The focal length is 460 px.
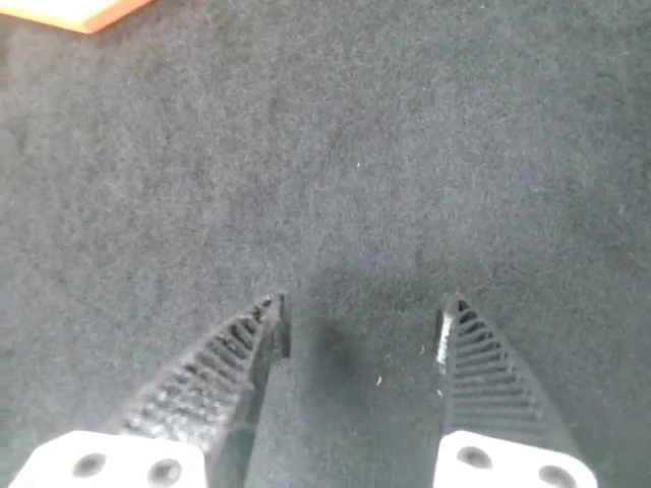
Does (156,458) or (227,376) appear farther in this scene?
(227,376)

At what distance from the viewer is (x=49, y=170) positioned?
0.140m

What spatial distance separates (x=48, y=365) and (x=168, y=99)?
86 mm

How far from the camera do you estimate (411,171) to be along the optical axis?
134 millimetres

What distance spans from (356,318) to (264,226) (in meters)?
0.038

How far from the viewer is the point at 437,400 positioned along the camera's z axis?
0.132 m

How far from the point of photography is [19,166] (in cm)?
14.1

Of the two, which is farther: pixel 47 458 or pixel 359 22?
pixel 359 22

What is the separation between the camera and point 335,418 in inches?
5.25

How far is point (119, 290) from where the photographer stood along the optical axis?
0.447ft

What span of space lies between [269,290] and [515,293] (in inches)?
2.75

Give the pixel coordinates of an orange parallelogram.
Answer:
[76, 11]

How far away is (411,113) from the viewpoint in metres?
0.135

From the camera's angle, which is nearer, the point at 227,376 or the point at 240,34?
the point at 227,376

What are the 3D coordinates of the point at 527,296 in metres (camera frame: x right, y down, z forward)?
(0.058, 0.017, 0.130)

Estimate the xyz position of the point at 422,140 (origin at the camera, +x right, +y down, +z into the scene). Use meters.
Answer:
(0.030, -0.028, 0.134)

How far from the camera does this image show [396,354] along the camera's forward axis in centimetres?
13.3

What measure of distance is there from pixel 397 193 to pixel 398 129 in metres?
0.019
